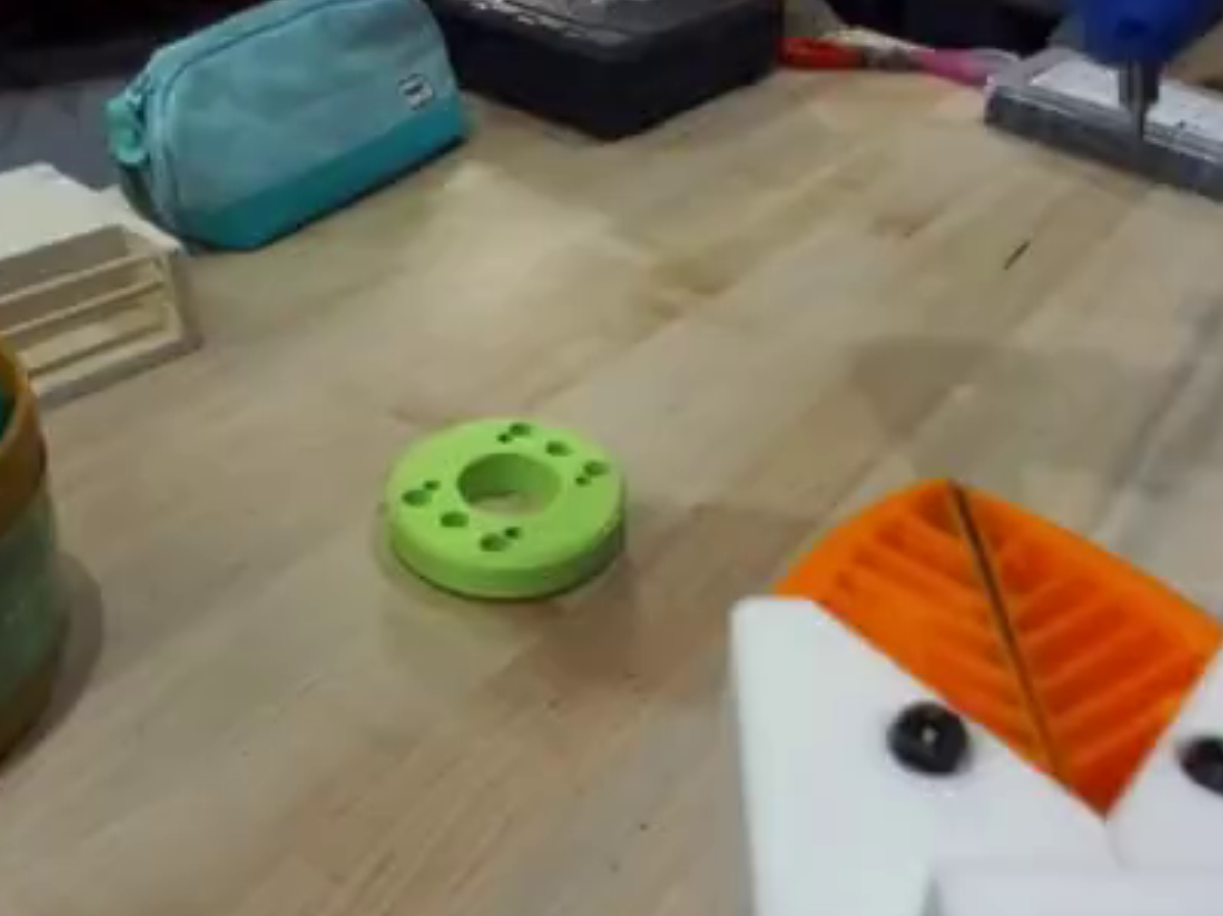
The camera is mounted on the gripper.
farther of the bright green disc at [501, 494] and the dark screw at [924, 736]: the bright green disc
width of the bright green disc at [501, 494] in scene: 8 cm
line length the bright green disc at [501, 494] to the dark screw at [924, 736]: 34 cm
